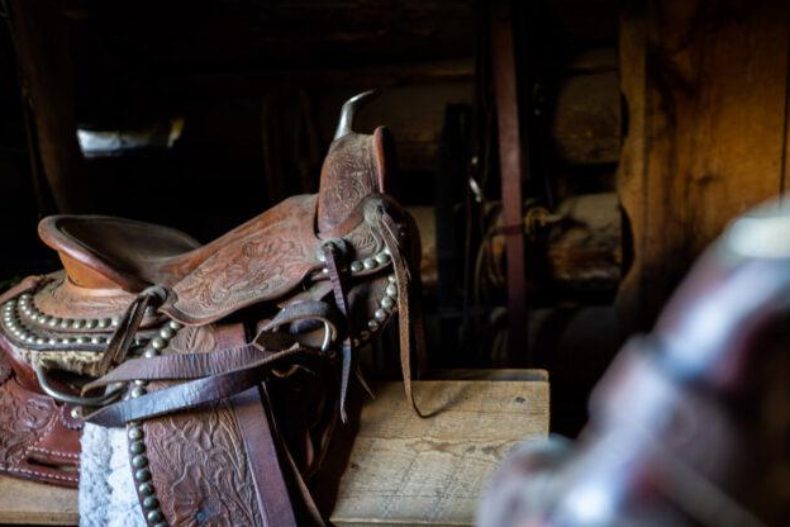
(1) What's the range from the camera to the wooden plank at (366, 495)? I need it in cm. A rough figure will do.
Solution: Close to 81 centimetres.
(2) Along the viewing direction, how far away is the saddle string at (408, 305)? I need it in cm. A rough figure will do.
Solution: I'd say 85 centimetres.
